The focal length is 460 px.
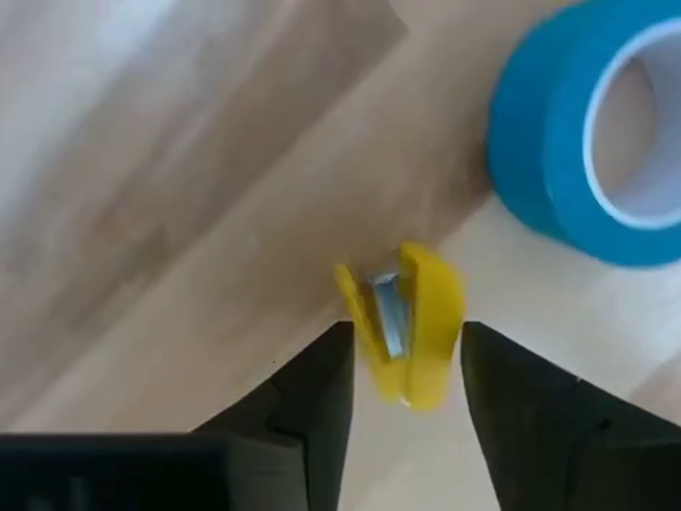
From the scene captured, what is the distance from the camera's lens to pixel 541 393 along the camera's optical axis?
68mm

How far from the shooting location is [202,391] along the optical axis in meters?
0.116

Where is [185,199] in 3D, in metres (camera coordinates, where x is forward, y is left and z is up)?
(0.102, 0.034, 0.012)

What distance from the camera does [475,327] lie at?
0.328 ft

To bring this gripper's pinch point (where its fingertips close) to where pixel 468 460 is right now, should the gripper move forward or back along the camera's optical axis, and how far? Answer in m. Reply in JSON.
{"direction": "forward", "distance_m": 0.030}

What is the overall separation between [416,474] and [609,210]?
93 millimetres

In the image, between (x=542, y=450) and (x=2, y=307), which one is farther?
(x=2, y=307)

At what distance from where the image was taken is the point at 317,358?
3.28 inches

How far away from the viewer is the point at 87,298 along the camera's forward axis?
4.13 inches

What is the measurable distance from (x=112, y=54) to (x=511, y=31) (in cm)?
8.5

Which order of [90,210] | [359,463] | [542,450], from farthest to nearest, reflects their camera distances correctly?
[359,463], [90,210], [542,450]

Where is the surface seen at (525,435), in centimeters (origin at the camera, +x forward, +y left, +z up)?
(7.1, -3.0, -2.9)

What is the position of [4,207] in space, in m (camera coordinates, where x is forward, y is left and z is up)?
(0.097, 0.068, 0.010)

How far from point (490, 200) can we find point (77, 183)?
0.094 meters

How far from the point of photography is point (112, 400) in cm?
11.3

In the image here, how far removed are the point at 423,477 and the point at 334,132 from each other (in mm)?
104

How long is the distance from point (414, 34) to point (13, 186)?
89 mm

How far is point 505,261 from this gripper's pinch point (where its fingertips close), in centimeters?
3.5

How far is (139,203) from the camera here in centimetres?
10.1

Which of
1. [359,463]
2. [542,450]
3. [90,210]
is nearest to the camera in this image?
[542,450]

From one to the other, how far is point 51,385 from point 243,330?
1.77 inches

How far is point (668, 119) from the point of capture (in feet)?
0.365

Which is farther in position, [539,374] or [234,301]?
[234,301]

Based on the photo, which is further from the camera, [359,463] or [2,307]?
[359,463]

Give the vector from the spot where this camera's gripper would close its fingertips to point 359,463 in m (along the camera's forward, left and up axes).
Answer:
(0.023, 0.011, -0.040)

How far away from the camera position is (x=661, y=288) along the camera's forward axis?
132mm

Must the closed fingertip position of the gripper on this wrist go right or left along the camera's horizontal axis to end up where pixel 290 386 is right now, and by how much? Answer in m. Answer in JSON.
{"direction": "left", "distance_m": 0.025}
